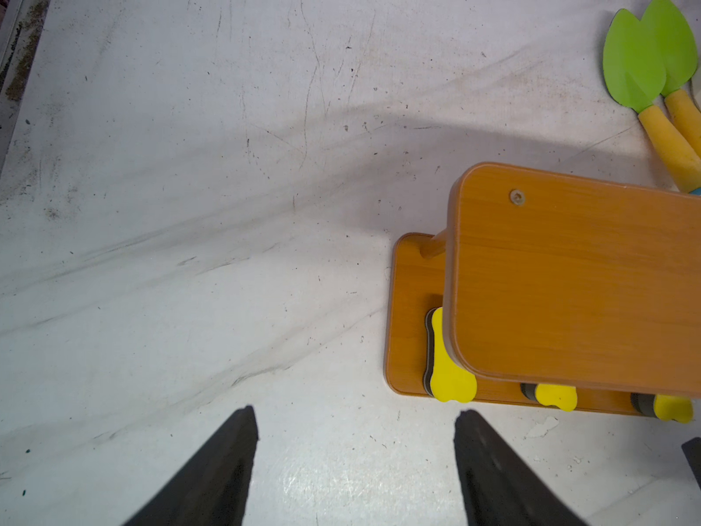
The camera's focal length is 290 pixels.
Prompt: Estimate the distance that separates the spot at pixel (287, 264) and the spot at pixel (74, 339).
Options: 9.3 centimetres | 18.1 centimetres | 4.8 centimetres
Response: 18.1 centimetres

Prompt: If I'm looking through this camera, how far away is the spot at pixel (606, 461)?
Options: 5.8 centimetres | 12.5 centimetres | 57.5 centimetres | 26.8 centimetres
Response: 26.8 centimetres

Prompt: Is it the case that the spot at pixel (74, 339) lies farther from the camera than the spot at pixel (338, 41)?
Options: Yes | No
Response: No

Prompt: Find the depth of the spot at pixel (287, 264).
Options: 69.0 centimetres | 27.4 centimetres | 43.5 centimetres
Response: 27.4 centimetres

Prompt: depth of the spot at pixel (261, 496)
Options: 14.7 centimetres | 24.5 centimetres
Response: 24.5 centimetres

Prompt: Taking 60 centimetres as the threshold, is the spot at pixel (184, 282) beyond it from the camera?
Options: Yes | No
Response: No

